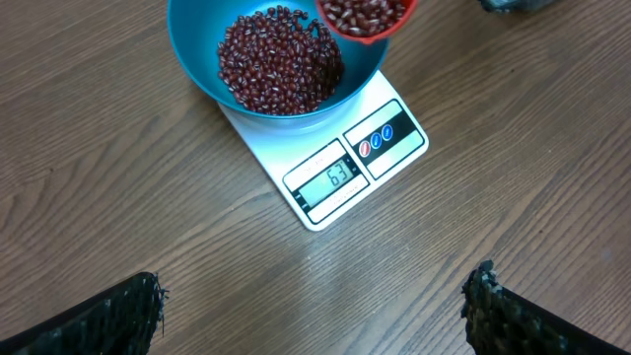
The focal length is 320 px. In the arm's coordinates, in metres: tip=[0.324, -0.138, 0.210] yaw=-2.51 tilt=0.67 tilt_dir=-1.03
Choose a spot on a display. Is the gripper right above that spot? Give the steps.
Display: pixel (325, 183)
Where the gripper would land: (298, 259)
Offset right in the image ≈ 0.025 m
Offset up in the image ≈ 0.071 m
Image right, in the arm's axes = (cos(yaw), sin(yaw)) = (cos(-2.51), sin(-2.51)) = (-0.807, -0.590)
Image up, in the arm's axes = (-sin(yaw), cos(yaw)) = (0.590, -0.807)
Move = offset right * image right + offset up * image up = 0.025 * (-0.807, -0.590) + 0.071 * (0.590, -0.807) = (0.022, -0.072) m
New position = tip + move = (0.324, -0.138) + (0.022, -0.072) = (0.346, -0.210) m
Distance to move = sqrt(0.022^2 + (-0.072)^2) = 0.075 m
Lined up (within 0.02 m)? 0.075 >= 0.02, so no
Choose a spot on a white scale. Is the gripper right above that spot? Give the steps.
White scale: pixel (329, 154)
Where the gripper would land: (298, 259)
Offset right in the image ≈ 0.028 m
Offset up in the image ≈ 0.099 m
Image right, in the arm's axes = (cos(yaw), sin(yaw)) = (cos(-2.51), sin(-2.51)) = (-0.807, -0.590)
Image up, in the arm's axes = (-sin(yaw), cos(yaw)) = (0.590, -0.807)
Move = offset right * image right + offset up * image up = 0.028 * (-0.807, -0.590) + 0.099 * (0.590, -0.807) = (0.036, -0.096) m
New position = tip + move = (0.324, -0.138) + (0.036, -0.096) = (0.360, -0.234) m
Distance to move = sqrt(0.036^2 + (-0.096)^2) = 0.103 m
Lined up (within 0.02 m)? 0.103 >= 0.02, so no
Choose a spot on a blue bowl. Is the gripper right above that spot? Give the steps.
Blue bowl: pixel (200, 19)
Where the gripper would land: (298, 259)
Offset right in the image ≈ -0.086 m
Offset up in the image ≈ 0.196 m
Image right, in the arm's axes = (cos(yaw), sin(yaw)) = (cos(-2.51), sin(-2.51)) = (-0.807, -0.590)
Image up, in the arm's axes = (-sin(yaw), cos(yaw)) = (0.590, -0.807)
Move = offset right * image right + offset up * image up = -0.086 * (-0.807, -0.590) + 0.196 * (0.590, -0.807) = (0.185, -0.107) m
New position = tip + move = (0.324, -0.138) + (0.185, -0.107) = (0.509, -0.245) m
Distance to move = sqrt(0.185^2 + (-0.107)^2) = 0.214 m
Lined up (within 0.02 m)? 0.214 >= 0.02, so no
